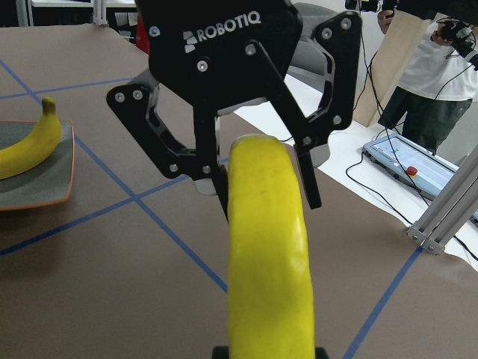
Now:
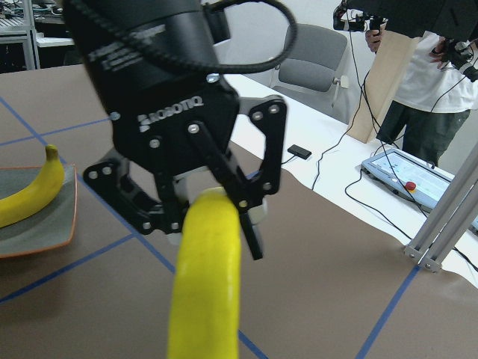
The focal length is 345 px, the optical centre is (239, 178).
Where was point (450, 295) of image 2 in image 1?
[452, 277]
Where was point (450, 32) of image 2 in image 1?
[464, 16]
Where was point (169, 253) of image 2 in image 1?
[169, 219]
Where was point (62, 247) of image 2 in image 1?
[57, 207]
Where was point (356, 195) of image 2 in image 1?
[357, 177]
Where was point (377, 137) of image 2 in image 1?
[379, 121]
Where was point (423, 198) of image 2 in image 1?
[423, 184]
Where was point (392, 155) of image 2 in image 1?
[394, 140]
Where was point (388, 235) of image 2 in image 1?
[392, 216]
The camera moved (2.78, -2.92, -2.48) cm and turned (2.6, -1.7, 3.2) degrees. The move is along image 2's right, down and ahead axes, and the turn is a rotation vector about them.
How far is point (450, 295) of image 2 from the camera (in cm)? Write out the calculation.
In image 1: (452, 277)
Lens distortion: small
Without the rotation = (452, 277) rotated by (-2.6, 1.7, -3.2) degrees = (475, 283)
Parallax in x = 475 - 450 = 25 px
Pixels from centre = 475 - 239 = 236 px
Depth = (focal length * move right - pixels from centre * move ahead) / parallax = (345 * 2.78 - 236 * (-2.48)) / 25 = (959.1 - (-585.28)) / 25 = 1544.38 / 25 = 61.8 cm
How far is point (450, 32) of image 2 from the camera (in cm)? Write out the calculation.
In image 1: (464, 16)
Lens distortion: small
Without the rotation = (464, 16) rotated by (-2.6, 1.7, -3.2) degrees = (465, 19)
Parallax in x = 465 - 450 = 15 px
Pixels from centre = 465 - 239 = 226 px
Depth = (focal length * move right - pixels from centre * move ahead) / parallax = (345 * 2.78 - 226 * (-2.48)) / 15 = (959.1 - (-560.48)) / 15 = 1519.58 / 15 = 101.3 cm
